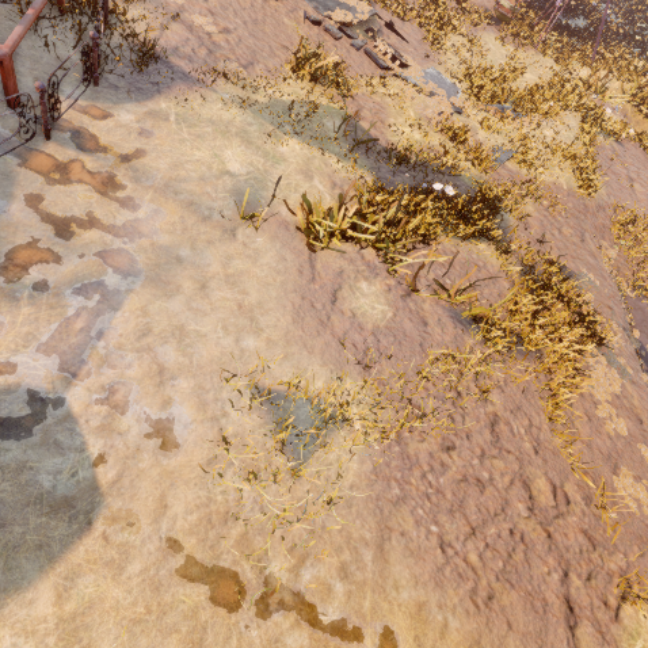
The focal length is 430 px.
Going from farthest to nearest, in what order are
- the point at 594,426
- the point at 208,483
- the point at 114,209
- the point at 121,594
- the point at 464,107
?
the point at 464,107 > the point at 594,426 > the point at 114,209 > the point at 208,483 > the point at 121,594

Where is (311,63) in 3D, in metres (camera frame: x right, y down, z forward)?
(-0.40, -6.82, 11.95)

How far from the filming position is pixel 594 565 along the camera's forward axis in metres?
6.66

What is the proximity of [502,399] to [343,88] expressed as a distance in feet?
31.4

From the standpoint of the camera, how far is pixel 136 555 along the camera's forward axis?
4.46 metres

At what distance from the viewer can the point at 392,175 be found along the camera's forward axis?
10.7 metres

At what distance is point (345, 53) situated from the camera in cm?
1411

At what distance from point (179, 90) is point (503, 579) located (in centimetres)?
1049

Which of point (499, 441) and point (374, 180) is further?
point (374, 180)

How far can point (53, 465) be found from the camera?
4622 millimetres

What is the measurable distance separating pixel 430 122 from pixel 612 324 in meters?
7.13

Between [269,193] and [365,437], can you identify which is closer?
[365,437]

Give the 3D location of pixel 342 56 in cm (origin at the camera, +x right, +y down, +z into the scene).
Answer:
(49, -810, 1394)

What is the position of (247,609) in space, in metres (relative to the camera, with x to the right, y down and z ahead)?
(-0.86, 3.20, 4.58)

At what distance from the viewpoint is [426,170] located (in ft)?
36.6

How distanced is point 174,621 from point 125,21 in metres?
11.5

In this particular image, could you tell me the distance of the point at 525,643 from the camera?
5.55 meters

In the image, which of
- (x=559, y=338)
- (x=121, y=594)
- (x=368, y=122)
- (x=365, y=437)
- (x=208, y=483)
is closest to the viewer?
(x=121, y=594)

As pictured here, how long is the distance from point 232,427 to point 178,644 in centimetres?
233

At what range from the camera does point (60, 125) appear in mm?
7655

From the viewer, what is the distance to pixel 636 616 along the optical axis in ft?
21.2

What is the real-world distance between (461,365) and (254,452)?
4213 mm

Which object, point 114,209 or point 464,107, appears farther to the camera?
point 464,107
